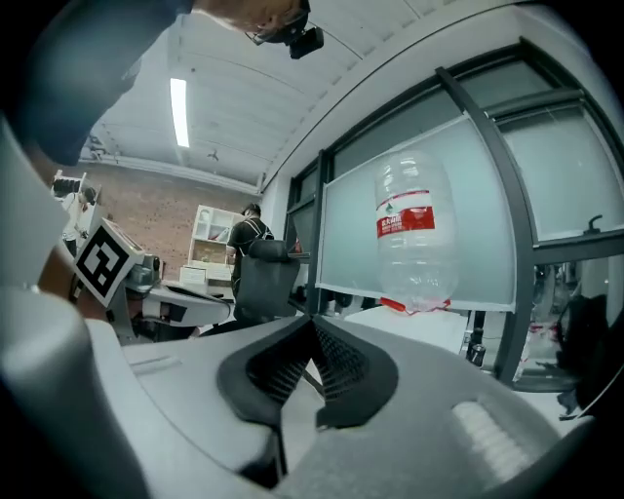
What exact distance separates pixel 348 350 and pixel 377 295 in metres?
1.102

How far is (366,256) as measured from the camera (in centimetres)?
115.7

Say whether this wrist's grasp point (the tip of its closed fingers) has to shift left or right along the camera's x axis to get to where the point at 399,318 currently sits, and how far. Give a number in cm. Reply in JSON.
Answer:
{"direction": "right", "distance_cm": 21.4}

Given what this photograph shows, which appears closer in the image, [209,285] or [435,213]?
[435,213]

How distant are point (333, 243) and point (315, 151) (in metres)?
1.367

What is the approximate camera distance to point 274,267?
1.153m

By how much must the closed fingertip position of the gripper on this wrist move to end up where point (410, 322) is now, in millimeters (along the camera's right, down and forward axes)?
(229, 122, 168)

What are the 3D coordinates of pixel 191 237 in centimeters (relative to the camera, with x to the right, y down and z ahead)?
(-236.5, -14.6, 240.8)

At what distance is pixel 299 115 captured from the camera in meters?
1.527

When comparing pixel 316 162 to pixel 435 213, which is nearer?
pixel 435 213

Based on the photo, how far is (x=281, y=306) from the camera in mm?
1037

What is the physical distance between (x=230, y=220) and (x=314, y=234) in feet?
6.433

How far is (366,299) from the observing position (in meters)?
1.162

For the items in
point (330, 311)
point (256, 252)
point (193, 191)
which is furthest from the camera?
point (193, 191)

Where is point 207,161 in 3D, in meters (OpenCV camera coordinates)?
(-2.100, -1.666, 2.335)

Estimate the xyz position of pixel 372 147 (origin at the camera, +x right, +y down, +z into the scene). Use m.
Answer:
(0.616, -0.995, 1.288)

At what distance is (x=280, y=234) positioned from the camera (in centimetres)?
237.3

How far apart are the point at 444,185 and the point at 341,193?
1282mm

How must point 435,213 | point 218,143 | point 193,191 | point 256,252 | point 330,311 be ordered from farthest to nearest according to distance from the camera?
point 193,191 → point 218,143 → point 330,311 → point 256,252 → point 435,213

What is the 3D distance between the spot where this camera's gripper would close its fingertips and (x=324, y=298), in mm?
1586

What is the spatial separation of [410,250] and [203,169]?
12.571ft

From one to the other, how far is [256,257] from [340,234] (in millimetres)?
814

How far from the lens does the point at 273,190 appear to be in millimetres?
2514

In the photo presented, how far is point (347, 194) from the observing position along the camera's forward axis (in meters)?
1.427

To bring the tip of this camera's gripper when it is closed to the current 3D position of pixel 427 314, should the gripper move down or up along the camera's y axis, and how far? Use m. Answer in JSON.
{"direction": "down", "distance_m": 0.117}

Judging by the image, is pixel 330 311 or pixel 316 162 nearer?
pixel 330 311

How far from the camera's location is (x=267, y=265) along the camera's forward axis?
3.809 feet
